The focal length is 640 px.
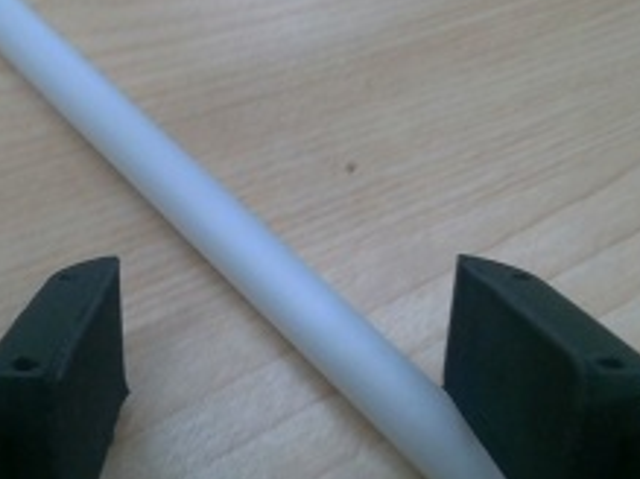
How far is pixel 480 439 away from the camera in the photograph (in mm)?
90

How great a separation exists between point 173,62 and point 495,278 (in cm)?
9.3

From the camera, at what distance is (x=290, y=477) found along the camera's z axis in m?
0.11

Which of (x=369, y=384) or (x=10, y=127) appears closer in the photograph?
(x=369, y=384)

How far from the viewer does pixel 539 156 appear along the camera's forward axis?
14.8 cm

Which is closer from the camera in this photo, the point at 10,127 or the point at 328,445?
the point at 328,445

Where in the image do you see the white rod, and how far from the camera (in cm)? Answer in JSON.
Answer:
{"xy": [188, 205], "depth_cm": 11.9}

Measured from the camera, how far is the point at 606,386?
2.79 inches

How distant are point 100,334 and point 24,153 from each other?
0.225 feet

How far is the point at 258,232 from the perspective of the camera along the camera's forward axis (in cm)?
11.8

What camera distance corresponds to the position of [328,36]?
0.517ft

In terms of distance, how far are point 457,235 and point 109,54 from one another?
89mm

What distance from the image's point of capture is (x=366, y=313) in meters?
0.12

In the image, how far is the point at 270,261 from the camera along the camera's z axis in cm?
11.5

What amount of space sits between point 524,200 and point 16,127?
0.363 feet

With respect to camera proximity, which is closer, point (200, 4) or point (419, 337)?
point (419, 337)

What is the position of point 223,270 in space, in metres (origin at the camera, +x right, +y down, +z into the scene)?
(-0.018, 0.006, 0.118)

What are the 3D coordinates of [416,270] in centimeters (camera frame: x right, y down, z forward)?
(1.8, 0.6, 12.9)
